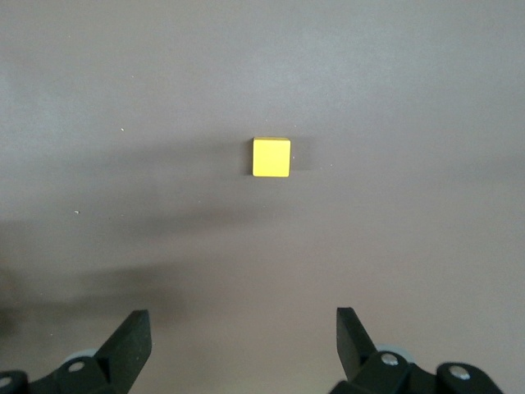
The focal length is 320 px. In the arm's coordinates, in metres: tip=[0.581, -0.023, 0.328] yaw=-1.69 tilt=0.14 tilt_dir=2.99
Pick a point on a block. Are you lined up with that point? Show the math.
Block: at (271, 149)
Spot straight below the gripper: (256, 181)
Gap right in the picture ~ 0.021 m
Gap up in the picture ~ 0.053 m
Picture right, in the arm's axes = (cos(yaw), sin(yaw)) = (cos(-1.69), sin(-1.69)) = (-0.119, -0.993)
Picture up, in the arm's axes = (-sin(yaw), cos(yaw)) = (0.993, -0.119)
Move = gap right * picture right + gap up * picture up = 0.021 * (-0.119, -0.993) + 0.053 * (0.993, -0.119) = (0.050, -0.027) m
Goal = tip + move = (0.581, -0.023) + (0.050, -0.027) = (0.631, -0.050) m
Distance to move = sqrt(0.050**2 + (-0.027)**2) = 0.057 m
Lined up (within 0.02 m)? 0.057 >= 0.02, so no
